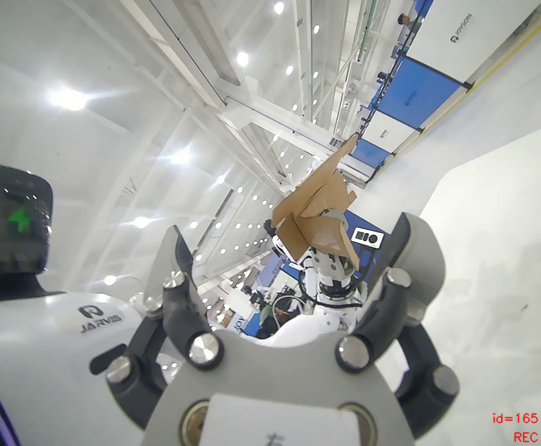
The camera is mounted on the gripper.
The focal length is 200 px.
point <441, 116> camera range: 3.54 metres.
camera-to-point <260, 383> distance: 0.05 metres.
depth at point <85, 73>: 2.77 metres.
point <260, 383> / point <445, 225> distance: 0.70 metres.
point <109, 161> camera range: 3.69 metres.
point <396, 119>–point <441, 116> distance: 0.94 metres.
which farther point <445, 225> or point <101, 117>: Point <101, 117>.
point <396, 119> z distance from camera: 4.35 metres.
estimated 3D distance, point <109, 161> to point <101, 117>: 0.84 metres.
